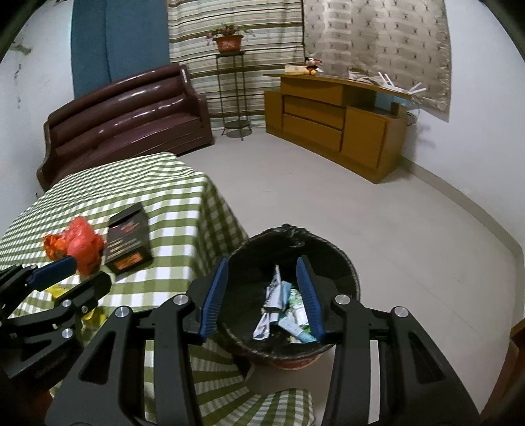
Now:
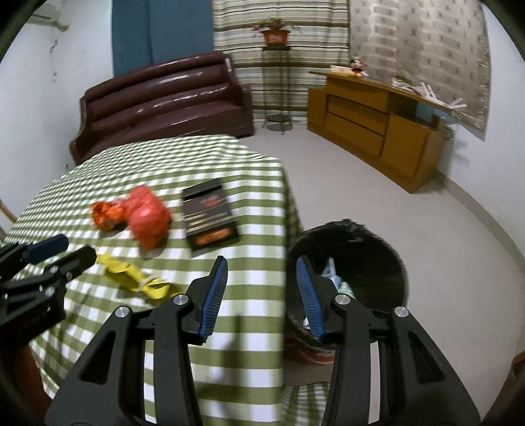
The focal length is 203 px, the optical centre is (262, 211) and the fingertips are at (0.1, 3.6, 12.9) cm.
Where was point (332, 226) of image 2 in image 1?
[270, 233]
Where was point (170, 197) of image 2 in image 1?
[106, 224]
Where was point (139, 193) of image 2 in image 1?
[75, 224]
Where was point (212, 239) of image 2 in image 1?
[128, 263]
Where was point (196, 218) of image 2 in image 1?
[115, 245]
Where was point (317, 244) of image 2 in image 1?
[257, 253]
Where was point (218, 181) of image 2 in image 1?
[139, 205]
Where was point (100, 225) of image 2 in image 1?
[51, 256]
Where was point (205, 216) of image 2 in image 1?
[121, 242]
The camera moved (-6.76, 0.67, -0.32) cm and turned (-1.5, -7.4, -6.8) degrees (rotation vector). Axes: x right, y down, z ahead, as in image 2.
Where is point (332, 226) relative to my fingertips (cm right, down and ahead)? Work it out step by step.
Same point in image 1: (270, 233)
Lens distortion: too large to triangulate
Depth ≈ 33.0 cm
Right of the camera ≈ 11.9 cm
Down from the camera ≈ 2.5 cm
Offset = (right, down, depth) - fingertips = (11.9, 2.5, 33.0) - (0.1, 3.6, 12.9) = (11.8, -1.1, 20.1) cm
Between the fingers? no
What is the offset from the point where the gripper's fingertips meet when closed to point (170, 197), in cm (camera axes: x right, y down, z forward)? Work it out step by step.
Same point in image 1: (106, 224)
Lens distortion: too large to triangulate
Depth ≈ 25.5 cm
Right of the camera ≈ -12.5 cm
Down from the camera ≈ -2.0 cm
Offset = (right, down, depth) - fingertips = (-12.5, -2.0, 25.5) - (0.1, 3.6, 12.9) = (-12.6, -5.6, 12.6) cm
Between the fingers? no
